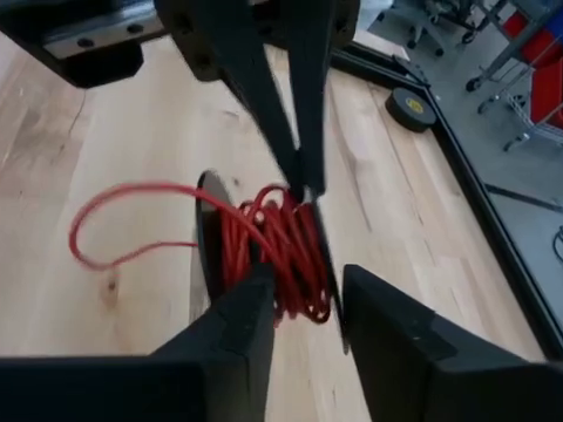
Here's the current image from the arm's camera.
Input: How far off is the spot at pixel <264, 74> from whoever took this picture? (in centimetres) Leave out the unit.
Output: 12.3
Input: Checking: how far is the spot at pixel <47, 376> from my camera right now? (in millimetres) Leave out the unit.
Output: 34
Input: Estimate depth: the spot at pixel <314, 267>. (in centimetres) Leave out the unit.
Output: 10.9
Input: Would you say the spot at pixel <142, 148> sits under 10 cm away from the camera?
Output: No
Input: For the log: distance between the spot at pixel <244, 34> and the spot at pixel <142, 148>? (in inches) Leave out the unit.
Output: 8.8
